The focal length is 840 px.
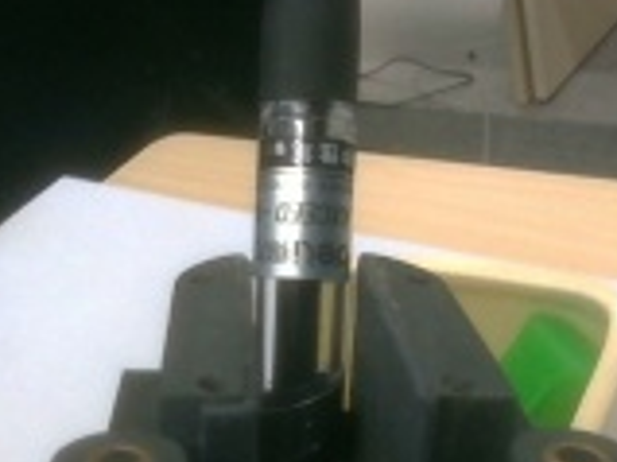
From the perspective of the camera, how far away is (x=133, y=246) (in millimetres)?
481

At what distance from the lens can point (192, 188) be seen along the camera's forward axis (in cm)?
55.8

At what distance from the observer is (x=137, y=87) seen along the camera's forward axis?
119.0 cm

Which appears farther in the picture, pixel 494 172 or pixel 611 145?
pixel 611 145

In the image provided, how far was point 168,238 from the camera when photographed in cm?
47.7

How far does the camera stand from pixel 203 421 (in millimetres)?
73

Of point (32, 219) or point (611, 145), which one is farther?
point (611, 145)

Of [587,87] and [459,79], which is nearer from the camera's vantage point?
[587,87]

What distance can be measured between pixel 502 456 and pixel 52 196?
0.526m

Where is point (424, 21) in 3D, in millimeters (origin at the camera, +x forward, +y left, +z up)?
(2286, -299, 549)

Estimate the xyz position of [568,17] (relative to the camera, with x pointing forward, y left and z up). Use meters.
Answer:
(1.813, -0.528, 0.437)

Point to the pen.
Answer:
(308, 36)

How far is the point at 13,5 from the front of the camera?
3.268 feet

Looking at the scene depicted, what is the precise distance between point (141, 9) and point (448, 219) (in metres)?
0.844

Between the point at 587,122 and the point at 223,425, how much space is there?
173.4 cm

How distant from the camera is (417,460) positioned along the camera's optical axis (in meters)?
0.076

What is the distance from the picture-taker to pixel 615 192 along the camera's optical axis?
0.443 metres

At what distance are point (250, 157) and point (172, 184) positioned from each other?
56mm
